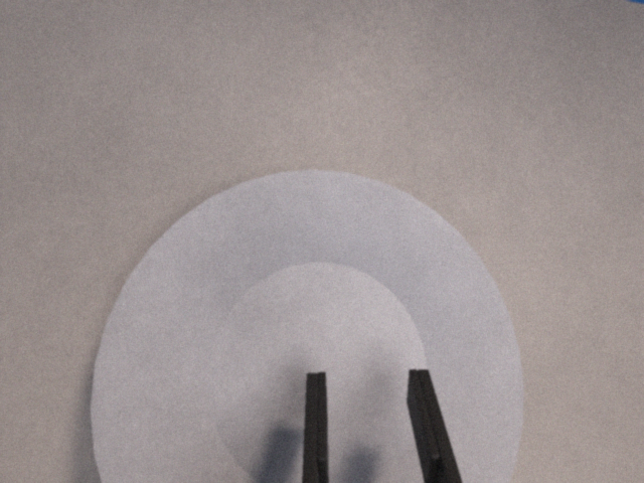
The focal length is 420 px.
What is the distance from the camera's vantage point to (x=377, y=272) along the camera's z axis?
0.526ft

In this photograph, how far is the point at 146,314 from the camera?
12.9cm

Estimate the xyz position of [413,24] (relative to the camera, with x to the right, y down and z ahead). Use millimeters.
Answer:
(43, -102, 198)

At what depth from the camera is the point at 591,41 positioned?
0.225 m

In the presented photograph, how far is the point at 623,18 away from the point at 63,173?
29.0 centimetres

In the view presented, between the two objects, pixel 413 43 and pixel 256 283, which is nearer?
pixel 256 283

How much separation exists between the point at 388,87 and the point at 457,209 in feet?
0.203

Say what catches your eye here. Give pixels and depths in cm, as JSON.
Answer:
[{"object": "plate", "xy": [291, 314], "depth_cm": 15.0}]

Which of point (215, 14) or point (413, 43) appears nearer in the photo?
point (215, 14)

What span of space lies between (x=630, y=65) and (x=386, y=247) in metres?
0.186

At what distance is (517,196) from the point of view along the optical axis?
0.627 ft

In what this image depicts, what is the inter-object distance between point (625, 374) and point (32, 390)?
0.227 metres

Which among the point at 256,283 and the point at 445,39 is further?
the point at 445,39

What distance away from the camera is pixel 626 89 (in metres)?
0.224

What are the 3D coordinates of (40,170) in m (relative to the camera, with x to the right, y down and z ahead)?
(-0.096, -0.024, 0.144)

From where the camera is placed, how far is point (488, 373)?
0.504ft

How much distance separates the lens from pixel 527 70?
21.0cm

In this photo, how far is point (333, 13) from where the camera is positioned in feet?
0.619
